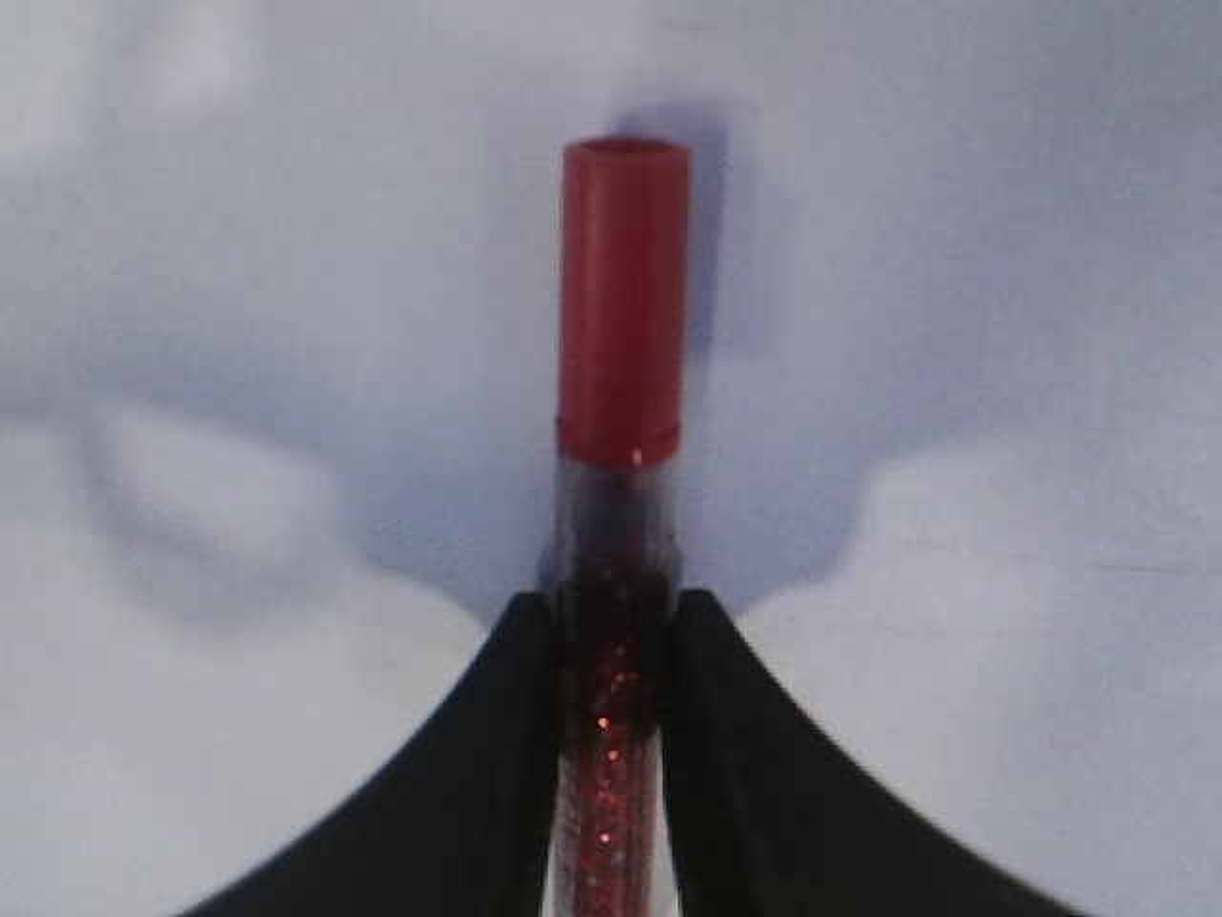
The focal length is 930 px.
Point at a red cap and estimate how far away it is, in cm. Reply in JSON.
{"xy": [623, 297], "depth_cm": 9.3}
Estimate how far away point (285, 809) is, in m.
0.142
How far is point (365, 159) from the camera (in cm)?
9.8
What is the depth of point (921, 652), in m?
0.125
